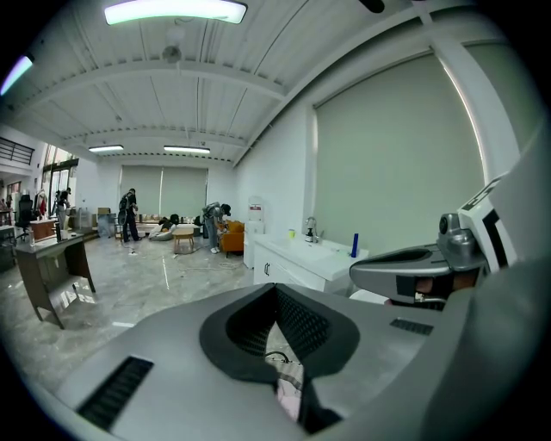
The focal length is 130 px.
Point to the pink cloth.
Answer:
(288,392)

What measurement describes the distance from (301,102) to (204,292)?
291.8 centimetres

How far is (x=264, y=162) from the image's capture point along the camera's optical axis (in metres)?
2.488

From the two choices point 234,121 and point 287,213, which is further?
point 234,121

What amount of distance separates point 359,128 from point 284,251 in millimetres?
1343

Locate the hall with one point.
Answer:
(129, 215)

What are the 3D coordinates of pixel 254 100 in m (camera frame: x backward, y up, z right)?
(-1.717, 2.039, -0.345)

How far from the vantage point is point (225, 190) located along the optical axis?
4622 mm

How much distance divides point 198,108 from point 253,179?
1.895 m

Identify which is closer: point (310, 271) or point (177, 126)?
point (310, 271)

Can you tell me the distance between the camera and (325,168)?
139.5 centimetres

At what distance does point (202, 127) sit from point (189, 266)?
3.047 m

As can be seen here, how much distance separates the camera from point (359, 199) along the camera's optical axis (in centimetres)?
105.1

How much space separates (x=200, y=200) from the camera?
4.333 m

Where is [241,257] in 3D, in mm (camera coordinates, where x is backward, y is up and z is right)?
(-2826, -813, -751)

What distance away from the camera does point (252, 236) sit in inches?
90.21

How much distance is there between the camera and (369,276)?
101mm

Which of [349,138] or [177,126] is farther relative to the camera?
[177,126]

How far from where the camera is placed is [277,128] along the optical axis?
204.5 cm
